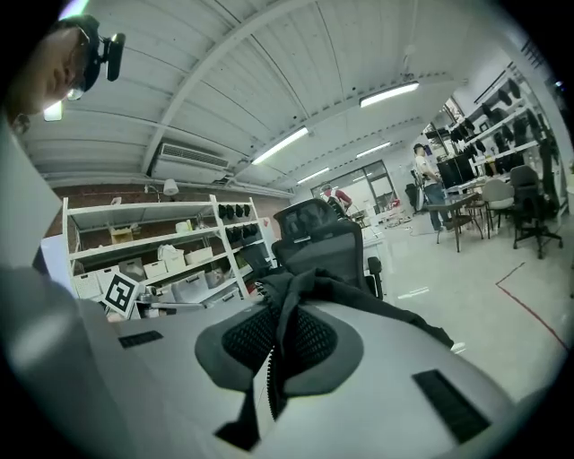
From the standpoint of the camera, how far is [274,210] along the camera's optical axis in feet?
17.42

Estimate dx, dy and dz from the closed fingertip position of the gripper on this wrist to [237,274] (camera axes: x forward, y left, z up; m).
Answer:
(2.029, 0.810, -0.730)

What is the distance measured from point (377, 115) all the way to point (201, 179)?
436.8 cm

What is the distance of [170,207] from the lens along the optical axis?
60.53 inches

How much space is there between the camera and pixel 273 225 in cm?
483.8

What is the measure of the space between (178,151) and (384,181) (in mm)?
6397

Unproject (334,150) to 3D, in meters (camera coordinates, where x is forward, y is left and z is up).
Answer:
(3.909, -1.582, 2.525)

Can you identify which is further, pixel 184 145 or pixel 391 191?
pixel 391 191

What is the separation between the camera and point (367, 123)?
2.70 metres

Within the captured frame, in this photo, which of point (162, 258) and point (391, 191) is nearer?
point (162, 258)

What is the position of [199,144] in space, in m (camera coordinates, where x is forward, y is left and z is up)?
(1.943, 1.530, 1.476)

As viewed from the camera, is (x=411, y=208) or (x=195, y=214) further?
(x=411, y=208)

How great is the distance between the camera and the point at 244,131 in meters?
2.08

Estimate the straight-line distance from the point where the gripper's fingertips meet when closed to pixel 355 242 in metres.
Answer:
0.61

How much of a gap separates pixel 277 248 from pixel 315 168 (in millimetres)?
4533

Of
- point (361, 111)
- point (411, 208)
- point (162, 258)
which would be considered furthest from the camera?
point (411, 208)

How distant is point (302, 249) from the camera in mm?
749

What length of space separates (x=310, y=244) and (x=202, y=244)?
2.40 metres

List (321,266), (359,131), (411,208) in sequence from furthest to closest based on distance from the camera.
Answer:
(411,208), (359,131), (321,266)

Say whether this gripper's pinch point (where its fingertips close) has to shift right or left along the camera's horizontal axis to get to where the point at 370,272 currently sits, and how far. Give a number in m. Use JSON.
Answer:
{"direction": "right", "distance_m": 0.596}

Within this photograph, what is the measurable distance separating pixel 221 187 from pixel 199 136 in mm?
1525

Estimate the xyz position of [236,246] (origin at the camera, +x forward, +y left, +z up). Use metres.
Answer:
(2.505, 0.954, -0.347)

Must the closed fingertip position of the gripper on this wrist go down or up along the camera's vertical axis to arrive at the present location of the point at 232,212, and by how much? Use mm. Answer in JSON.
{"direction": "up", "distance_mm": 342}

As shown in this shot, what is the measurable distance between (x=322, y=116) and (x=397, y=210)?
15.503ft

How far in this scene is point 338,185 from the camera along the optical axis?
5.36 m

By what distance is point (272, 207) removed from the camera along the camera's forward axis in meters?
5.18

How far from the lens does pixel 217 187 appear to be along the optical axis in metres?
3.02
